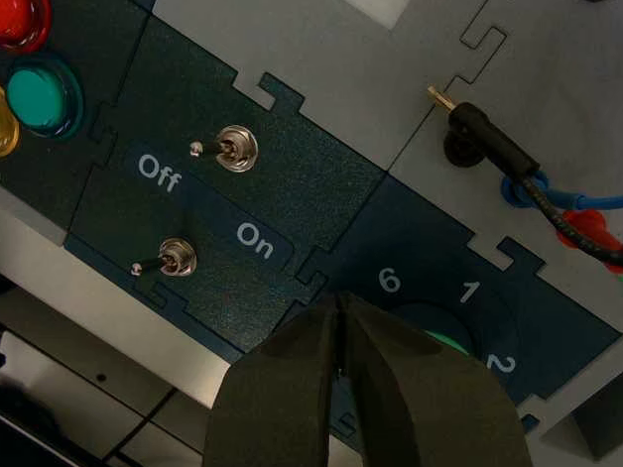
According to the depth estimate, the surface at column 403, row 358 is 8.6 cm from the camera.
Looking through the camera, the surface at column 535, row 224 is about 13.8 cm away.
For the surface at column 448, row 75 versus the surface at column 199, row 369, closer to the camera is the surface at column 448, row 75.
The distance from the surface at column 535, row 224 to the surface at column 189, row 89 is 12.8 cm.
